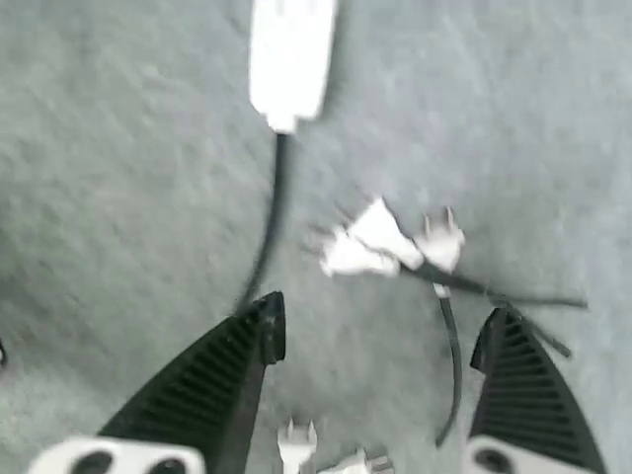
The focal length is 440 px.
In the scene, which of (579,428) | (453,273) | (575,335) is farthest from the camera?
(575,335)

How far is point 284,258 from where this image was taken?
23.3 cm

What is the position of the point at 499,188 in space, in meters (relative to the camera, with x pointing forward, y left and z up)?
(0.237, -0.092, 0.026)

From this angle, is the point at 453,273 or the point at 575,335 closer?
the point at 453,273

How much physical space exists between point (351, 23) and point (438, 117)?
61 millimetres

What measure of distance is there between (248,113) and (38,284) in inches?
5.27

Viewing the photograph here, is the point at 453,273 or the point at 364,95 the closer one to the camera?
the point at 364,95

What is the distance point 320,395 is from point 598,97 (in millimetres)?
224

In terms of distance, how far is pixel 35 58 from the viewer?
18.5 centimetres

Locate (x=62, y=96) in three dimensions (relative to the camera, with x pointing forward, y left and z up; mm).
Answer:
(191, 113, 61)

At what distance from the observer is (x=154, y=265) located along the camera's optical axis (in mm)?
225

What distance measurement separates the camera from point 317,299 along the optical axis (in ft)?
0.806

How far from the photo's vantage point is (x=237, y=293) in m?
0.237

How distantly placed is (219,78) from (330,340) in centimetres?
15.1

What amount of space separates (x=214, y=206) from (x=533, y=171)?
16.7 centimetres

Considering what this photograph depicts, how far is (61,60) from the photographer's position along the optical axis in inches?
7.34

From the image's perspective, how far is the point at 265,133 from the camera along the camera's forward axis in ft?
0.686

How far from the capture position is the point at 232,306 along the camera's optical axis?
240 mm

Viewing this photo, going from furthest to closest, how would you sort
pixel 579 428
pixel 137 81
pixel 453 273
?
pixel 453 273
pixel 137 81
pixel 579 428

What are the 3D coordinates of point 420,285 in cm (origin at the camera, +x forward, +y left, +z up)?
(25.2, -5.3, -2.7)

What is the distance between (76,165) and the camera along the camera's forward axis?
202 millimetres

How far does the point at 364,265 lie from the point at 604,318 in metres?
0.164

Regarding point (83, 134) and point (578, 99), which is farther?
point (578, 99)
